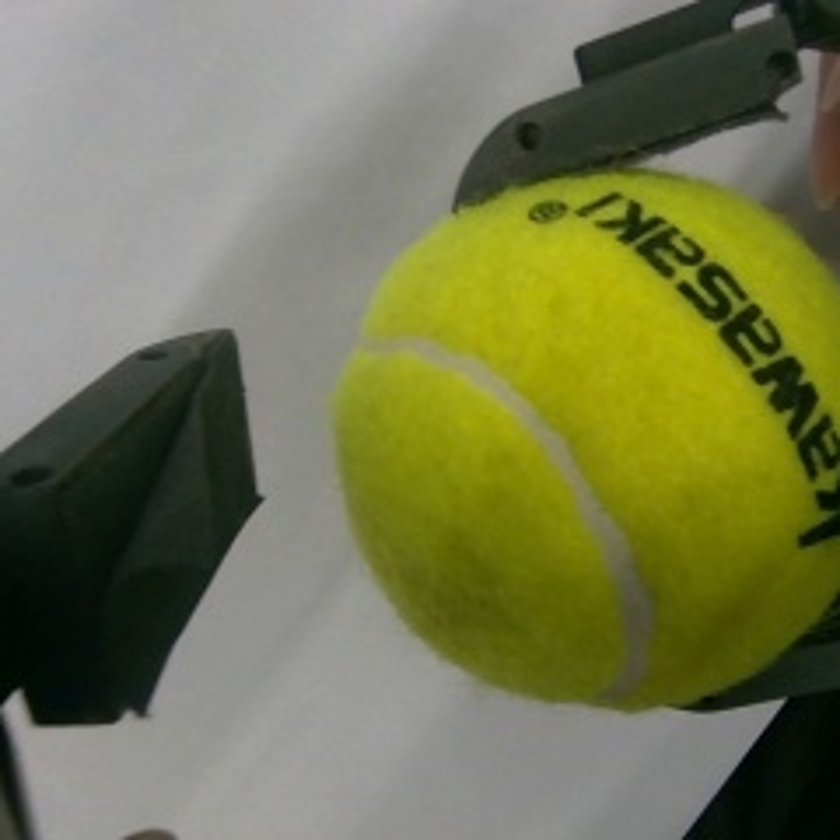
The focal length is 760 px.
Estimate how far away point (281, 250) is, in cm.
17.1
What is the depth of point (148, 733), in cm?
18.6
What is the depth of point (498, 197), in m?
0.092
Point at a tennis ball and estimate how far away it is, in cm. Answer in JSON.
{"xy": [607, 404], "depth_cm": 8.3}
